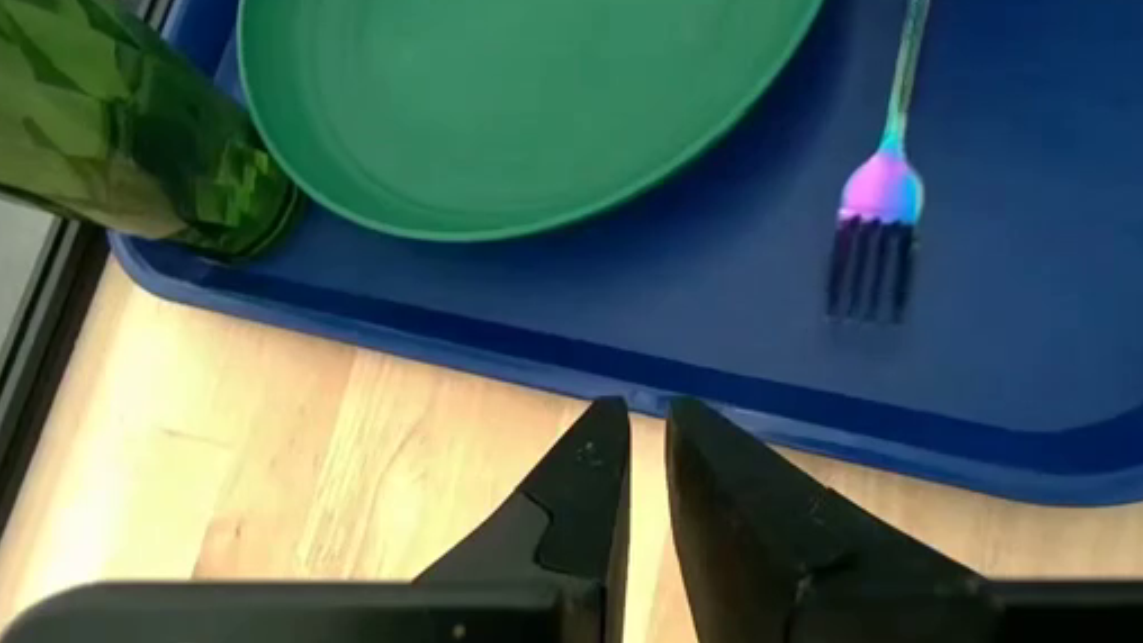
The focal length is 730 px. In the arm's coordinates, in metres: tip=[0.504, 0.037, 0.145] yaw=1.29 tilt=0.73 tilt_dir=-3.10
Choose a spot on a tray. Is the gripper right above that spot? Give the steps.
Tray: pixel (1076, 381)
Going straight down, the gripper lands at: (734, 502)
Error right in the image: about 0.103 m
Error up in the image: about 0.031 m
Image right, in the arm's axes = (cos(yaw), sin(yaw)) = (cos(1.29), sin(1.29)) = (0.277, 0.961)
Image up, in the arm's axes = (-sin(yaw), cos(yaw)) = (-0.961, 0.277)
Move = error right * image right + error up * image up = 0.103 * (0.277, 0.961) + 0.031 * (-0.961, 0.277) = (-0.001, 0.108) m
Goal = tip + move = (0.504, 0.037) + (-0.001, 0.108) = (0.503, 0.145) m
Length of the move = sqrt((-0.001)^2 + 0.108^2) = 0.108 m
Lined up (within 0.02 m)? 0.108 >= 0.02, so no
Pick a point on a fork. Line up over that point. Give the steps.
Fork: pixel (880, 203)
Going straight down, the gripper lands at: (734, 502)
Error right in the image: about 0.056 m
Error up in the image: about 0.093 m
Image right, in the arm's axes = (cos(yaw), sin(yaw)) = (cos(1.29), sin(1.29)) = (0.277, 0.961)
Image up, in the arm's axes = (-sin(yaw), cos(yaw)) = (-0.961, 0.277)
Move = error right * image right + error up * image up = 0.056 * (0.277, 0.961) + 0.093 * (-0.961, 0.277) = (-0.074, 0.080) m
Goal = tip + move = (0.504, 0.037) + (-0.074, 0.080) = (0.430, 0.117) m
Length of the move = sqrt((-0.074)^2 + 0.080^2) = 0.109 m
Lined up before the move (within 0.02 m)? 0.109 >= 0.02, so no
